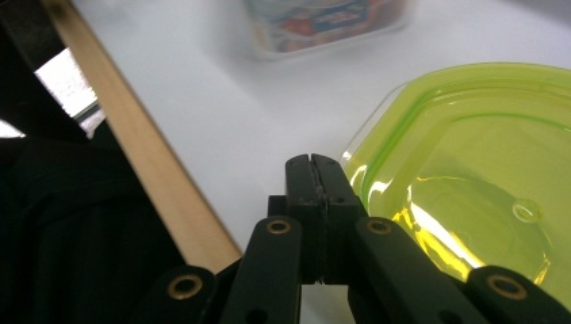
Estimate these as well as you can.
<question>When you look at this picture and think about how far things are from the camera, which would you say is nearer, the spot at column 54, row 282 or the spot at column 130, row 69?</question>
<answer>the spot at column 54, row 282</answer>
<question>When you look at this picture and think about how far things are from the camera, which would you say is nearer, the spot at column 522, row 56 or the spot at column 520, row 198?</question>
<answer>the spot at column 520, row 198</answer>
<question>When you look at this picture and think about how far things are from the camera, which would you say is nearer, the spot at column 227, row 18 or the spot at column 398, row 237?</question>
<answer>the spot at column 398, row 237</answer>
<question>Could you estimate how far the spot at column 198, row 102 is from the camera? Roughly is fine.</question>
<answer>about 207 mm</answer>
